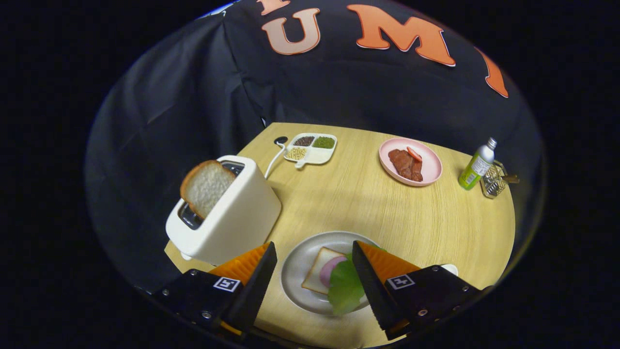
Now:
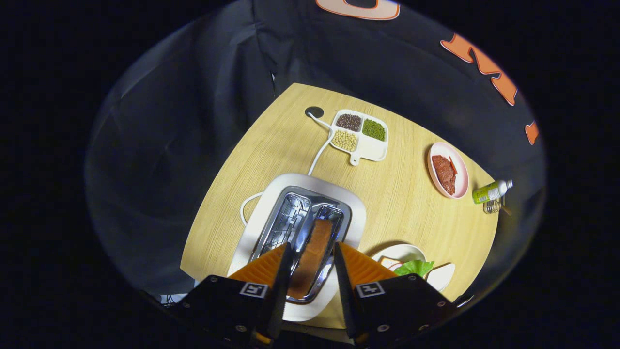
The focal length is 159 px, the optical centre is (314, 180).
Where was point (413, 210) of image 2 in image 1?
[364, 201]
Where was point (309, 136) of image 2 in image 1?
[272, 156]
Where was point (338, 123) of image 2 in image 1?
[294, 143]
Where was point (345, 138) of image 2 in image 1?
[297, 152]
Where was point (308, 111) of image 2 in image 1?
[276, 140]
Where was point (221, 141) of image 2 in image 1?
hidden
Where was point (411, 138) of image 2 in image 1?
[365, 142]
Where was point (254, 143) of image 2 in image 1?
hidden
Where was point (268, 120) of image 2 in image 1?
[247, 150]
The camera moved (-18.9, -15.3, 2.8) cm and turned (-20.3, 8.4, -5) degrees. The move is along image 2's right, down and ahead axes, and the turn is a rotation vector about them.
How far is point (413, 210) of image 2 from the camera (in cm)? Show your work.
Match in image 1: (364, 201)
Lens distortion: too large to triangulate
Depth by eye ≈ 34.3 cm
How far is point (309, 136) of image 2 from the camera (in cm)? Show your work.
Match in image 1: (272, 156)
Lens distortion: too large to triangulate
Depth by eye ≈ 41.1 cm
